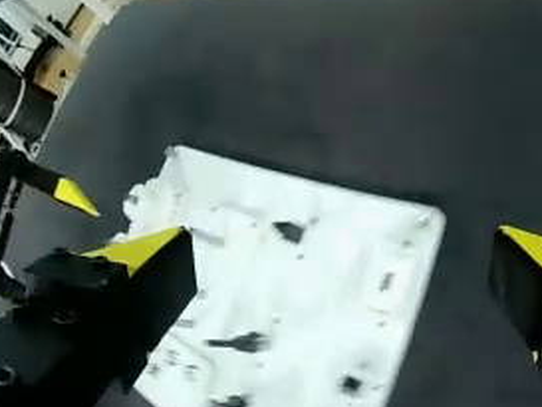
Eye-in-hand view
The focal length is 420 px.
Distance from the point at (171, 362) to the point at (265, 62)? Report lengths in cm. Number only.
31.9

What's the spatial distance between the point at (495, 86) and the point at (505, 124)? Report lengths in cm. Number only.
3.4

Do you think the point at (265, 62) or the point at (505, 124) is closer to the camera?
point at (505, 124)

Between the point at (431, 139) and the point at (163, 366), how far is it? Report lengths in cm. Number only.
31.7

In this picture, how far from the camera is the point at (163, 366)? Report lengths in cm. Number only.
37.6

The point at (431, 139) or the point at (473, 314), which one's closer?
point at (473, 314)

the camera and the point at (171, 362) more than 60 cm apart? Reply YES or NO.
NO

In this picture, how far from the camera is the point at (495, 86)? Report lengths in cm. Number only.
27.9

